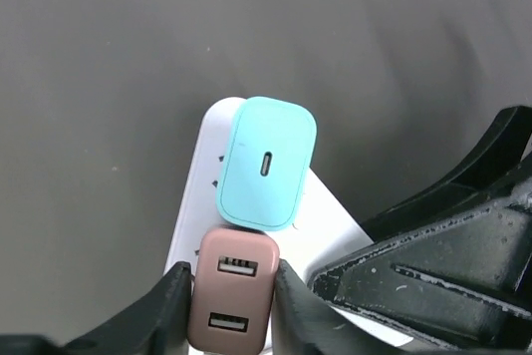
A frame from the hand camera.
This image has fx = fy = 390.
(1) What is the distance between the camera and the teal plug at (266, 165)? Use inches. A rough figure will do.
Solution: 5 in
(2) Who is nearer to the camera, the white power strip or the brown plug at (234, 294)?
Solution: the brown plug
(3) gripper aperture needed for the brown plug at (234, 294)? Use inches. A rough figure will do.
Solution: 1 in
